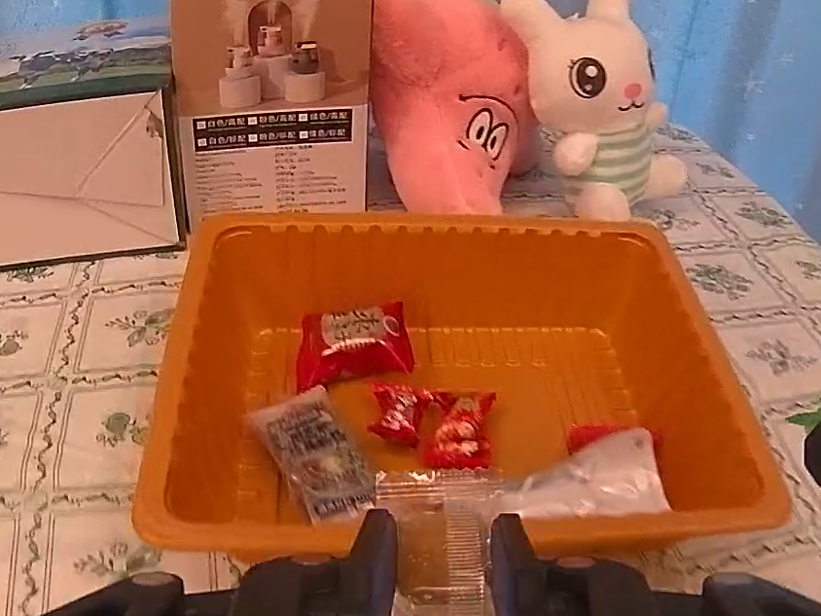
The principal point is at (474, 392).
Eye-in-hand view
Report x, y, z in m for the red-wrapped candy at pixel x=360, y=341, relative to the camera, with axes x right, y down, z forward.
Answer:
(-0.046, -0.006, 0.382)
